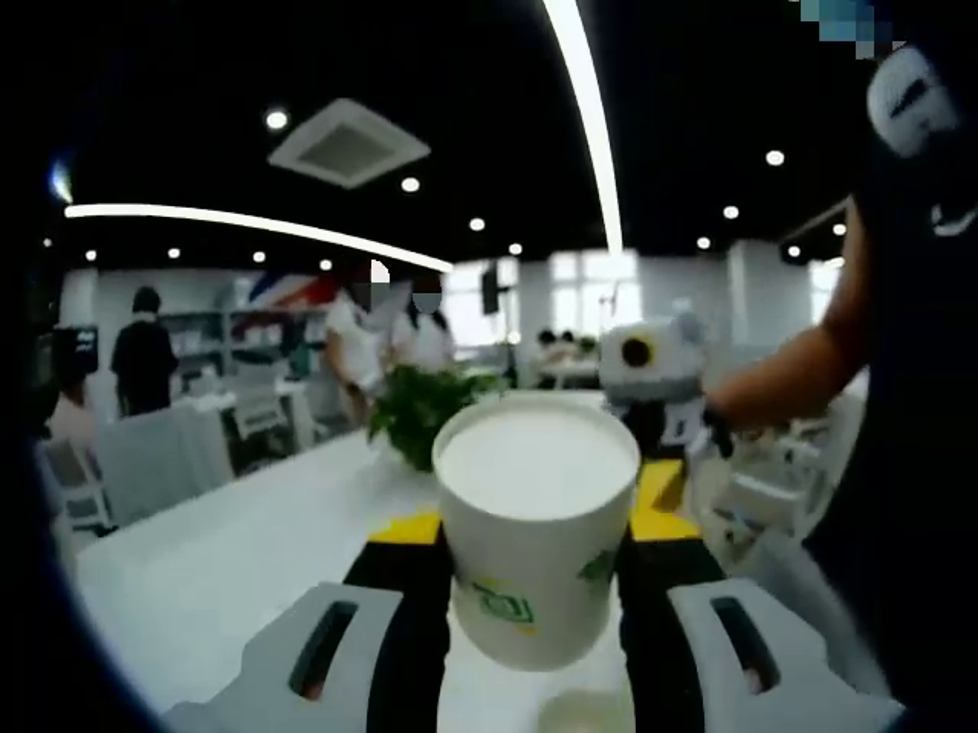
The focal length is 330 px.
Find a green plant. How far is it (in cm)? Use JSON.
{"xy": [419, 400], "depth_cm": 72.4}
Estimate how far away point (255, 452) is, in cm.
232.0
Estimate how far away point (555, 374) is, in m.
3.601
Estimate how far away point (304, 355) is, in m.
4.060
